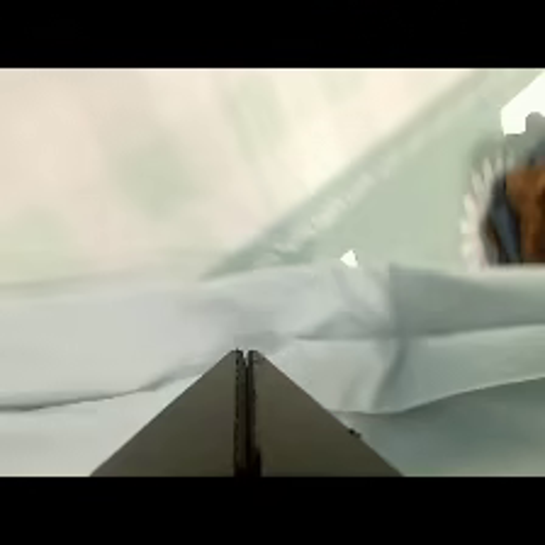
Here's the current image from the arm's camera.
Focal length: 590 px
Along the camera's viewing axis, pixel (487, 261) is 52.2 centimeters out.
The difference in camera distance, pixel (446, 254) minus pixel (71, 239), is 19.6 centimeters.
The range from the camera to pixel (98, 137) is 28.1 centimeters.
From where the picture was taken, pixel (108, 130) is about 28.4 centimeters away.
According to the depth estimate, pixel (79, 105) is 27.2 centimeters from the camera.
